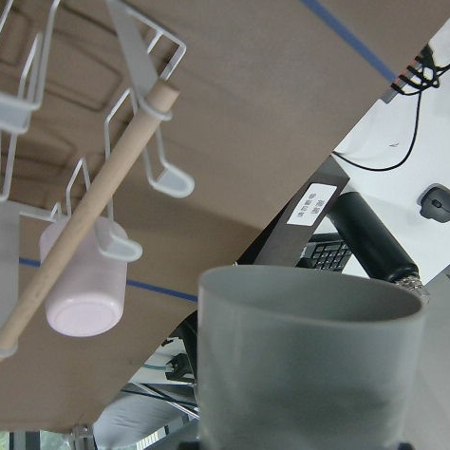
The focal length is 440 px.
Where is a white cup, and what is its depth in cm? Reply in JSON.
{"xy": [308, 352], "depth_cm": 9.7}
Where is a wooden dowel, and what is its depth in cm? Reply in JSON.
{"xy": [162, 96], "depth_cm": 22.9}
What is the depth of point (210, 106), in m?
0.443
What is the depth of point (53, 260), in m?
0.277
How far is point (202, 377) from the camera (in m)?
0.124
